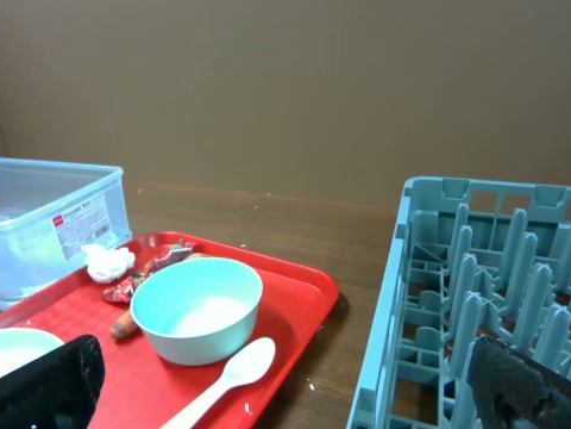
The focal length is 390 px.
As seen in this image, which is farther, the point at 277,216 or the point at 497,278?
the point at 277,216

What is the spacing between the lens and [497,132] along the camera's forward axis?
1.741ft

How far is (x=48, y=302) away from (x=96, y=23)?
0.518 metres

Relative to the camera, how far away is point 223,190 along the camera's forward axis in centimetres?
71.9

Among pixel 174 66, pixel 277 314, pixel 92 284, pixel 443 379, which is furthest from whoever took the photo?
pixel 174 66

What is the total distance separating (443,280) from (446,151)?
0.236 m

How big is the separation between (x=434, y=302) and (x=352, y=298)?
8.6 cm

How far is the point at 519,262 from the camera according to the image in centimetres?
36.3

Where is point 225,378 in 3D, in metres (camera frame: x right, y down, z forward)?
(-0.048, 0.131, 0.309)

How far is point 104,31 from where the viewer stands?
68.8 cm

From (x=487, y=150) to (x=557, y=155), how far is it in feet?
0.284

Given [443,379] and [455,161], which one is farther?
[455,161]

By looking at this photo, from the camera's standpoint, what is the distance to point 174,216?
62.4 centimetres

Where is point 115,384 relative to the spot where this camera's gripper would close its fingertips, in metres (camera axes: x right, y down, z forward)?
(-0.141, 0.107, 0.226)

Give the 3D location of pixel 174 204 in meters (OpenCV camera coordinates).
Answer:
(-0.193, -0.017, 0.670)

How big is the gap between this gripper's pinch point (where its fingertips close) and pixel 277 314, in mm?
306

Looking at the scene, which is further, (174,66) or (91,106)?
(91,106)

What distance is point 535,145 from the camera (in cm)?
52.0

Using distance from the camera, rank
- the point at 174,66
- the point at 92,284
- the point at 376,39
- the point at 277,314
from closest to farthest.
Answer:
the point at 277,314
the point at 92,284
the point at 376,39
the point at 174,66

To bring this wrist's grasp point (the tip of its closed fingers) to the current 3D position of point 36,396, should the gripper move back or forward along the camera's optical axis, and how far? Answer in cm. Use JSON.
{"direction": "back", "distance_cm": 2.5}

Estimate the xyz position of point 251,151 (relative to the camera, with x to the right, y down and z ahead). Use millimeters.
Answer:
(-59, -110, 679)

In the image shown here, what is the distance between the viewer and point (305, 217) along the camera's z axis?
597 mm

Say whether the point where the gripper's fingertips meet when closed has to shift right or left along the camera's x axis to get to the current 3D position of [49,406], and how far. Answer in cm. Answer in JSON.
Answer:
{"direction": "left", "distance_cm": 4.6}

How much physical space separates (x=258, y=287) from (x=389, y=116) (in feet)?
1.152

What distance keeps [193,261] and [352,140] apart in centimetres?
33.3

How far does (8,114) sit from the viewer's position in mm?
863

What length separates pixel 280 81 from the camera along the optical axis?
0.610 m
